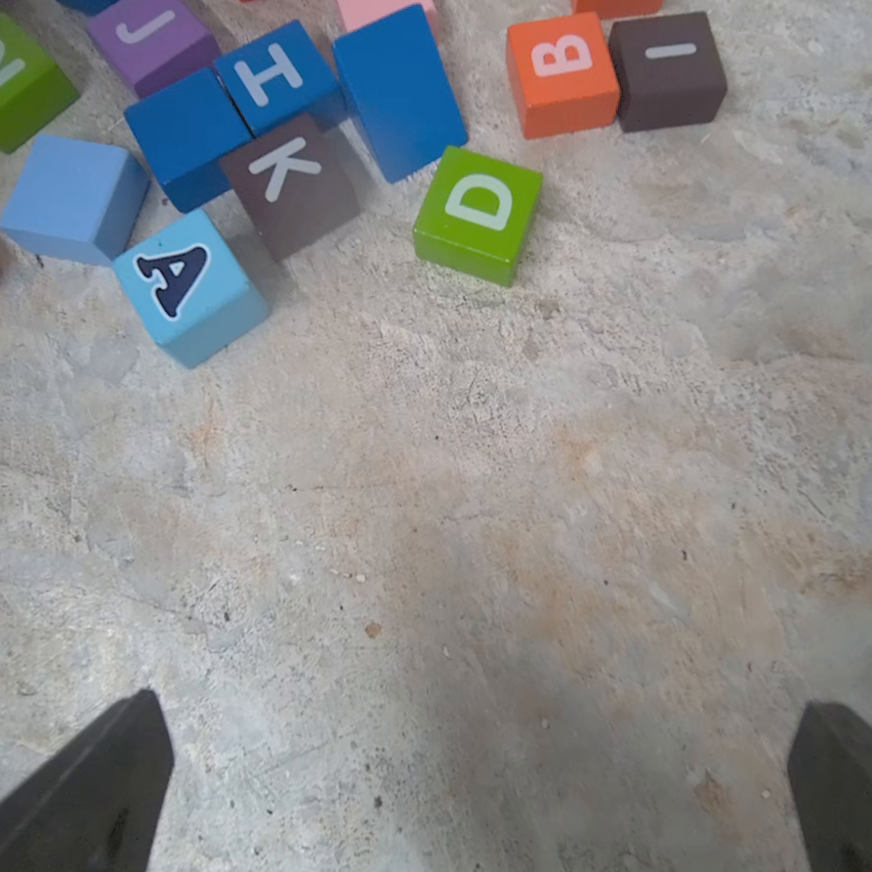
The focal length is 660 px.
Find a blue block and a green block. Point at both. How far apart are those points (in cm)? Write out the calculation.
Blue block: pixel (402, 103), depth: about 20.2 cm
Green block: pixel (480, 196), depth: about 19.2 cm
Difference in the image plane: about 3.7 cm
Depth difference = 20.2 - 19.2 = 1.0 cm
Total distance = sqrt(difference in the image plane^2 + depth difference^2) = sqrt(3.7^2 + 1.0^2) = 3.8 cm
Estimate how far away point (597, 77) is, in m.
0.204
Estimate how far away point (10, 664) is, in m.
0.169
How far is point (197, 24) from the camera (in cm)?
21.2
